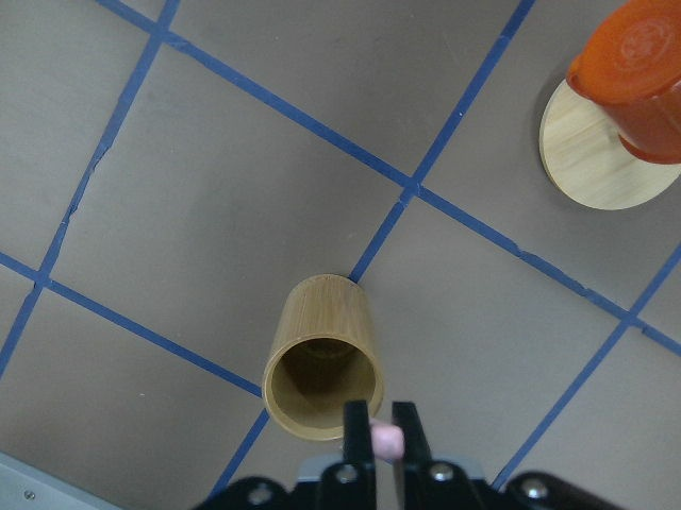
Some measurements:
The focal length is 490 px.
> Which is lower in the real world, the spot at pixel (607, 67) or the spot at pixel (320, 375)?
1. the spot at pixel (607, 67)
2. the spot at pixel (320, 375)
2
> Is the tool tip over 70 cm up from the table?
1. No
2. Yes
1
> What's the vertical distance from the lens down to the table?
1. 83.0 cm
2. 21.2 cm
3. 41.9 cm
3
